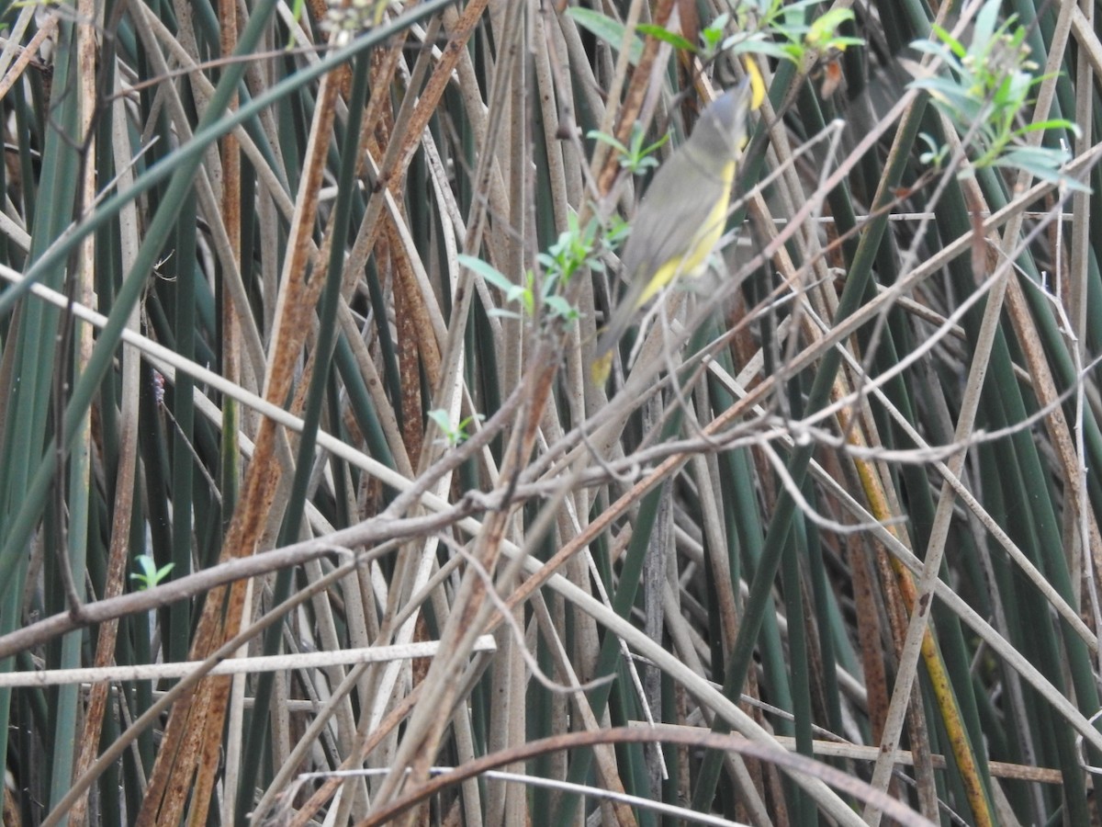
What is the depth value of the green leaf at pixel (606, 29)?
Estimated at 67.7 centimetres.
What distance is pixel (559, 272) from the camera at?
Somewhere near 63.8 centimetres.
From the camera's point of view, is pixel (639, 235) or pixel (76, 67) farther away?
It's pixel (76, 67).
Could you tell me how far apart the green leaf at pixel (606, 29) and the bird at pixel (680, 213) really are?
Just about 8.9 centimetres.
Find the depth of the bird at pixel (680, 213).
It's about 63.9 centimetres away.
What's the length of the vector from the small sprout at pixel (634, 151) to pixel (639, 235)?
About 3.1 centimetres, straight-line.
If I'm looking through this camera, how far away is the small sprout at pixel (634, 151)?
That's 63.3 centimetres.
